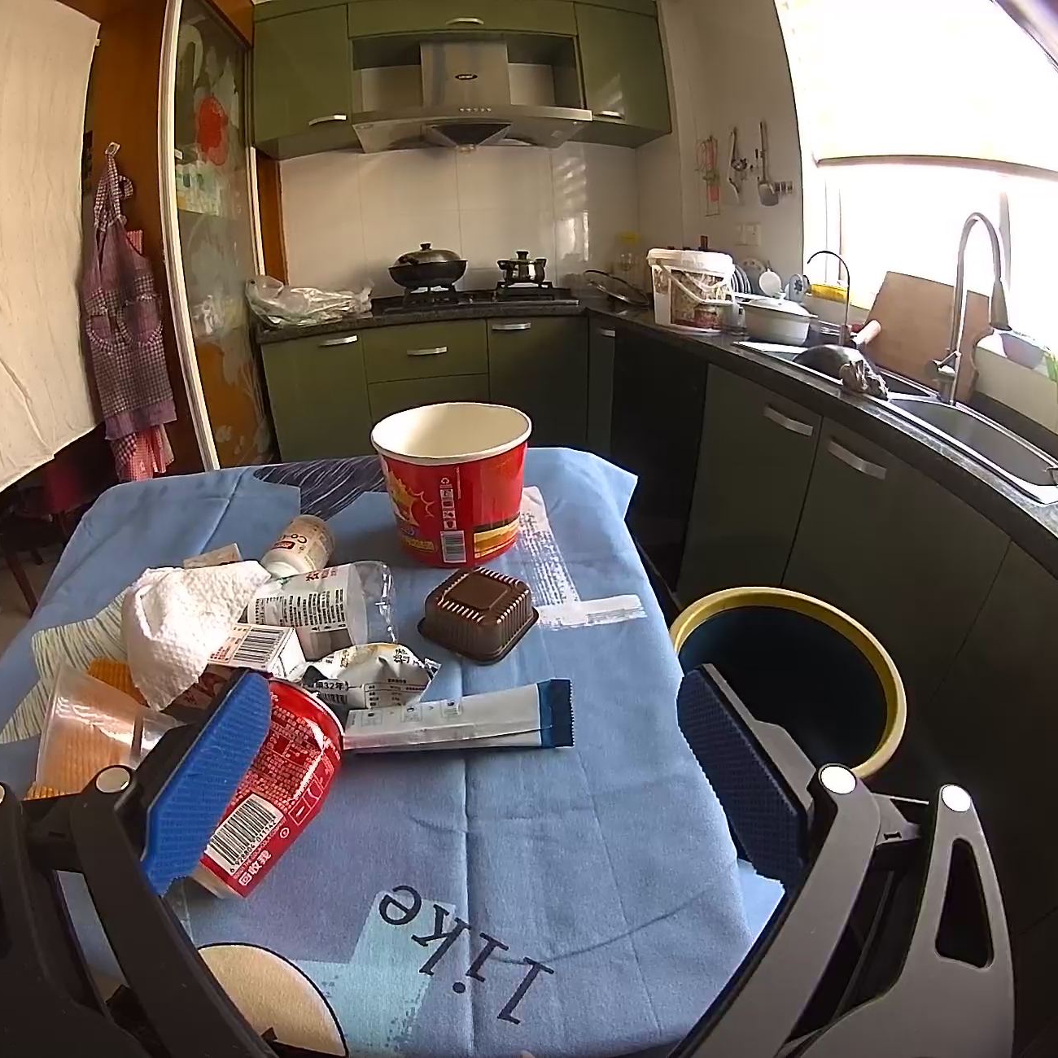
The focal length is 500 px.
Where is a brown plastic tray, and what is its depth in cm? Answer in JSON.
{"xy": [481, 611], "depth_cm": 32.3}
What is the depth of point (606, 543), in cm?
42.8
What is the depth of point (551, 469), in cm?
53.7
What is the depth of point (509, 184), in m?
1.922
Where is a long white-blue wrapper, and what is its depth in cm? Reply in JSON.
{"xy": [465, 721], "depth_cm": 24.9}
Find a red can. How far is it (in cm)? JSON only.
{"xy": [273, 782], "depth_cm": 19.4}
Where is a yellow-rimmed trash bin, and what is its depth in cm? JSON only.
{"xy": [790, 676], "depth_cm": 42.5}
